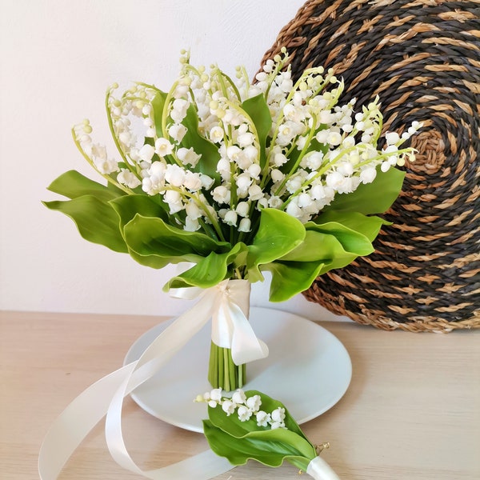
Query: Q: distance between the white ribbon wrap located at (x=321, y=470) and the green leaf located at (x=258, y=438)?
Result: about 4.8 centimetres
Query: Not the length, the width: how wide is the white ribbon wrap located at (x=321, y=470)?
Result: about 1.2 centimetres
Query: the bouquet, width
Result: about 22.1 centimetres
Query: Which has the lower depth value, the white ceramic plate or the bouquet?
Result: the bouquet
